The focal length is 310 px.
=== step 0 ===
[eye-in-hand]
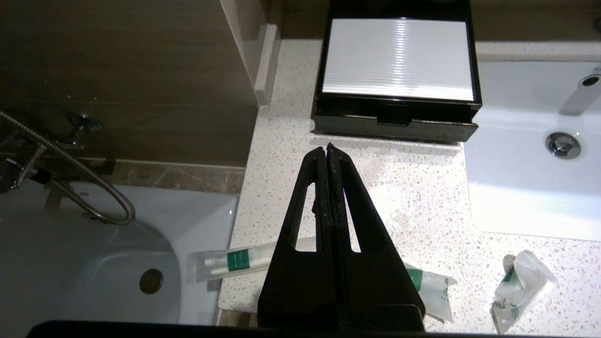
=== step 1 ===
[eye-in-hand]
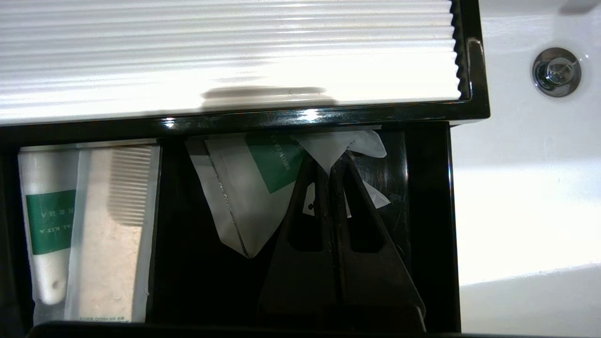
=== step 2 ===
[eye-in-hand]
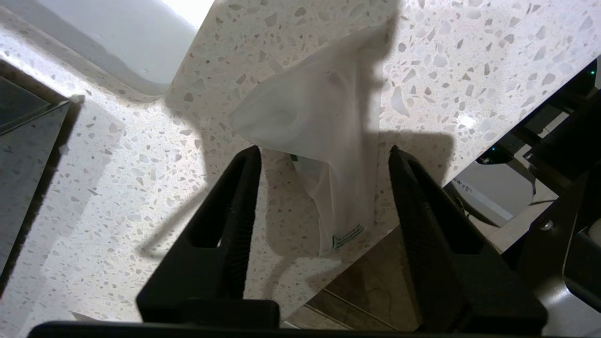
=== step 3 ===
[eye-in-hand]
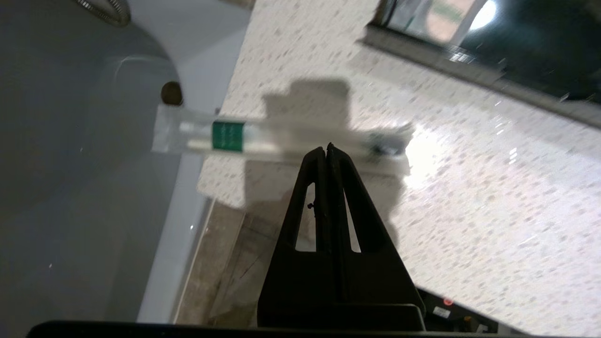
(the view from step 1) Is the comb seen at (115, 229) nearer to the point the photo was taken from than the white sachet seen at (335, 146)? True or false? false
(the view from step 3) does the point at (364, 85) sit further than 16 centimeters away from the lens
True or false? true
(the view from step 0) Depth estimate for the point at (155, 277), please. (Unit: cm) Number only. 104
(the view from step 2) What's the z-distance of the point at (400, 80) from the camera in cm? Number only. 12
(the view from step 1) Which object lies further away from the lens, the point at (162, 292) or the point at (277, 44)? point at (162, 292)
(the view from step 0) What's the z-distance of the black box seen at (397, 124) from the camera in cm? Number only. 41
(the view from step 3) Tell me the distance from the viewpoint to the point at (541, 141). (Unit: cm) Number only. 21
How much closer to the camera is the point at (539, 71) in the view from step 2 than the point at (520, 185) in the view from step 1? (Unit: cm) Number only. 20
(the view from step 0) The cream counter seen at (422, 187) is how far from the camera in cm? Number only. 41
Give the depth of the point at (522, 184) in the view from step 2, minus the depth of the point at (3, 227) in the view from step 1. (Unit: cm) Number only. 76
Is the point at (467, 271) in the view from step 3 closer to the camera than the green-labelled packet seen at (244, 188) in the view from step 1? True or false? false
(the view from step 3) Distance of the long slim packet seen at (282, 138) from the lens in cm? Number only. 24
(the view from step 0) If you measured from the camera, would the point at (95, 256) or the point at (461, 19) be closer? point at (461, 19)
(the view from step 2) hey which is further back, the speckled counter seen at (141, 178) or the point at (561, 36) speckled counter seen at (141, 178)
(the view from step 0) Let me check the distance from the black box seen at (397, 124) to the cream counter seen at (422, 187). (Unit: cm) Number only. 9
